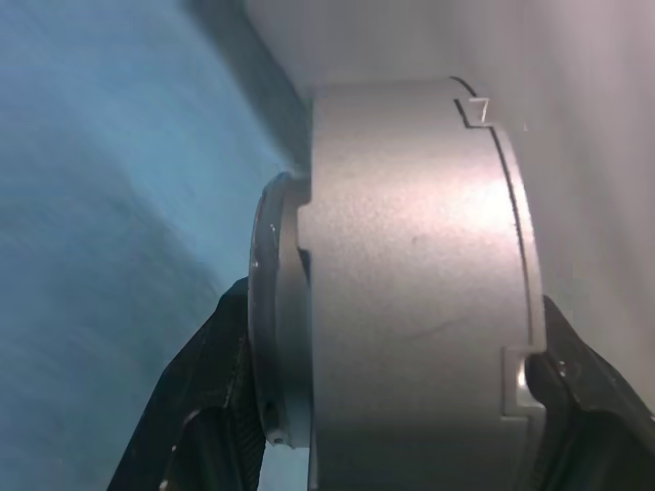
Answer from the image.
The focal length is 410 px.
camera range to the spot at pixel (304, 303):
7 cm.
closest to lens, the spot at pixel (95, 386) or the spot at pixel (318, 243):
The spot at pixel (318, 243).
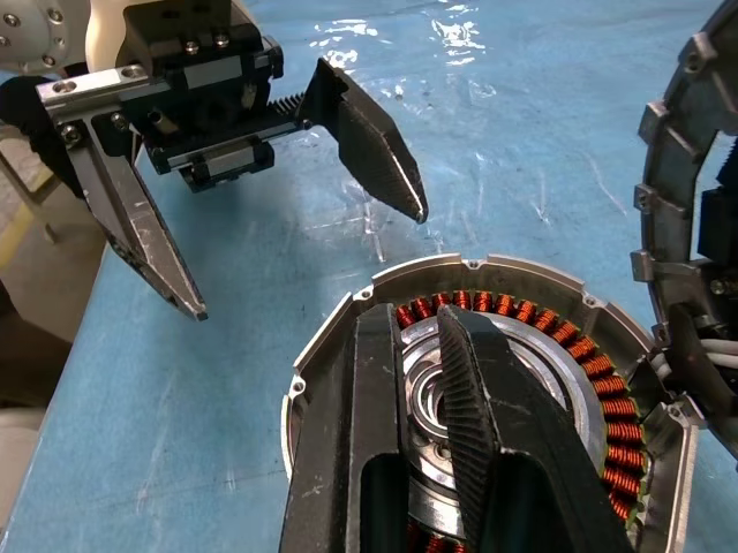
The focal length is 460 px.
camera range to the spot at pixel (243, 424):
15 cm.
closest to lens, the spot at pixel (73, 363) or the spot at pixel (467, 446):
The spot at pixel (467, 446).
